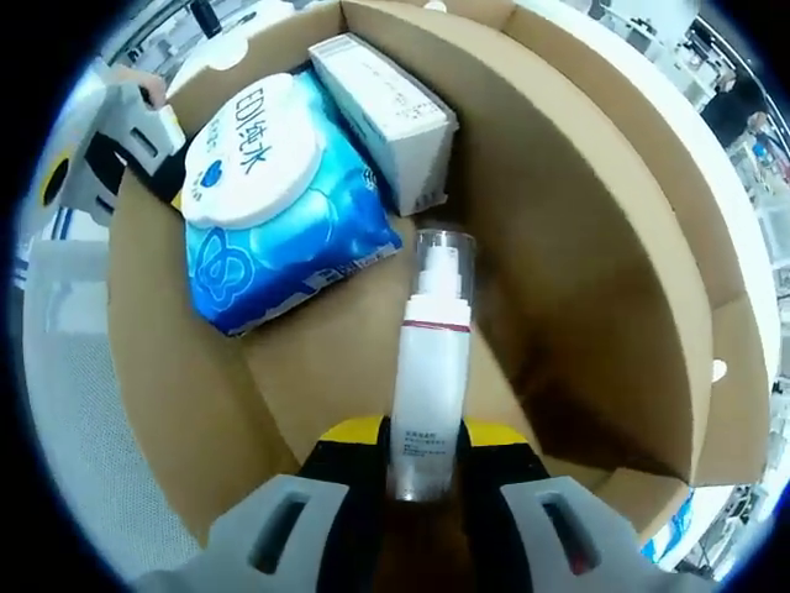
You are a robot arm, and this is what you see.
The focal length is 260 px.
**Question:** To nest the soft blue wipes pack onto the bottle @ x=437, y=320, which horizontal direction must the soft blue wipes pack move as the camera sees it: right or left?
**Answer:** Right.

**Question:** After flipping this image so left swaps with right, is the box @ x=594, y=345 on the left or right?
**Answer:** Left.

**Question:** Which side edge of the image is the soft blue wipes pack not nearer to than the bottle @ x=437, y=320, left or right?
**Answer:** Right.

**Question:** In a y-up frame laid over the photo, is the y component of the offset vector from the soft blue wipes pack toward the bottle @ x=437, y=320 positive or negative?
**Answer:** Negative.

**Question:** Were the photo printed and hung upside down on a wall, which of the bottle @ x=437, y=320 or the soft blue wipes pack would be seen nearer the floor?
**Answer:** The soft blue wipes pack.

